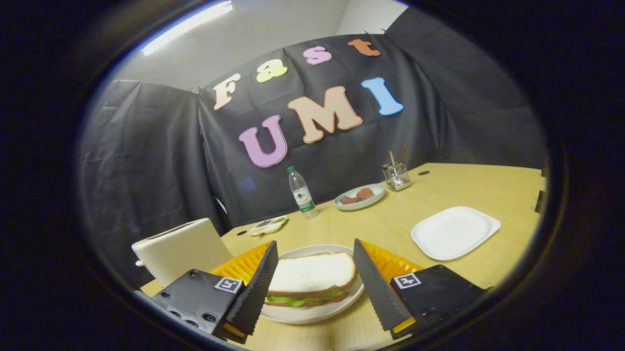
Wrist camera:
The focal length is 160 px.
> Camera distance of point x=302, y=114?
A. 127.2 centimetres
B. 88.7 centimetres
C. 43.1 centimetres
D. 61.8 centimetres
B.
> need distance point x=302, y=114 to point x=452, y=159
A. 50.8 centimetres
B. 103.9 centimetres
B.
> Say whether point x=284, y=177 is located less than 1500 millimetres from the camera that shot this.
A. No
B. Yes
B.
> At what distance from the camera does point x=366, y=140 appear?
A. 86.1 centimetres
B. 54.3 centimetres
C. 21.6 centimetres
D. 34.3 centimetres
A.
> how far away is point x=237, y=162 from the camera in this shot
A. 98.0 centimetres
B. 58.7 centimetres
A.
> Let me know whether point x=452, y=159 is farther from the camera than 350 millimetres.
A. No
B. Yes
B.
